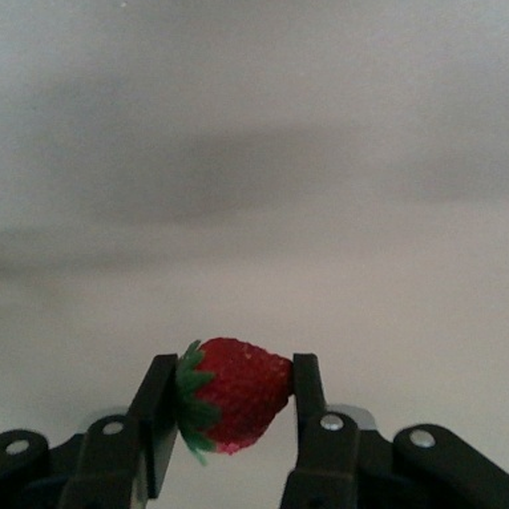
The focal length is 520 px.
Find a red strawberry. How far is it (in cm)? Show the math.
Pixel: (234, 386)
Endpoints: (233, 339), (233, 452)
Span in the image = 452 - 339 = 113 px
Real span: about 3.1 cm
Depth = focal length * real span / span in the image = 520 * 3.1 / 113 = 14.3 cm
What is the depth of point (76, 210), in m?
0.285
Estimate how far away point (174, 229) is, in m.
0.284
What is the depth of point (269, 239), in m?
0.279
